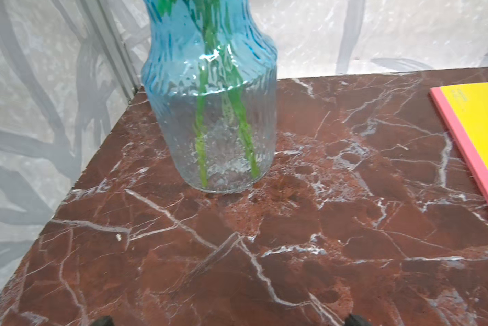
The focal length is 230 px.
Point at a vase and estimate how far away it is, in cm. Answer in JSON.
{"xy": [213, 125], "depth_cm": 19.3}
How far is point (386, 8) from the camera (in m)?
0.325
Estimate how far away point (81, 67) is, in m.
0.366
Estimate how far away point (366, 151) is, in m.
0.261
